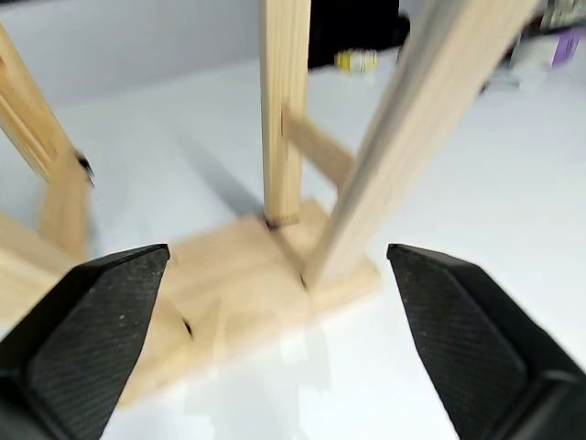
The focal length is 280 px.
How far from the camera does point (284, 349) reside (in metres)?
0.227

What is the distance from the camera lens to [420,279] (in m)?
0.082

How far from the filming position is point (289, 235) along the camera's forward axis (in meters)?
0.286

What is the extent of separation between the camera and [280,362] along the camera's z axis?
0.220 meters

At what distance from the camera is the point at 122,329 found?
7.5 centimetres

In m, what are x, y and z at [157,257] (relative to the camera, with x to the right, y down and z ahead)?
(-0.044, 0.007, 0.095)

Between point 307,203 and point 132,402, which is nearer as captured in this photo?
point 132,402

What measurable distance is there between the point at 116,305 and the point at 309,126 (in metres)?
0.180

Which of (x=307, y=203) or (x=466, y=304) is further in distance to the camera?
(x=307, y=203)

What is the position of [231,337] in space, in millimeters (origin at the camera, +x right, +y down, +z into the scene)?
(-42, 79, 216)

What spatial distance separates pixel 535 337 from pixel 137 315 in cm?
9.6

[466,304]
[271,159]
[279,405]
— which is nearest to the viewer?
[466,304]

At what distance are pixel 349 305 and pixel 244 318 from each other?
0.093 m

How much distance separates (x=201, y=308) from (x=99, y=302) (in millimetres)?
177

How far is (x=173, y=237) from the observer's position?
0.327m

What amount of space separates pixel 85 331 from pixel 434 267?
8.6 cm

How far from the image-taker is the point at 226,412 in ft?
0.651

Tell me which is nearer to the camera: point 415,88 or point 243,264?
point 415,88

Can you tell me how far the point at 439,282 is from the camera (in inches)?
2.84

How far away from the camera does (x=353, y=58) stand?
66.9cm

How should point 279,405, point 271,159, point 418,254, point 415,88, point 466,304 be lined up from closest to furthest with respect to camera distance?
point 466,304
point 418,254
point 415,88
point 279,405
point 271,159

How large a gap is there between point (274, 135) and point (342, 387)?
0.209 metres

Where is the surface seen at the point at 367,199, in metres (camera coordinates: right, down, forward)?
(0.045, -0.020, 0.154)
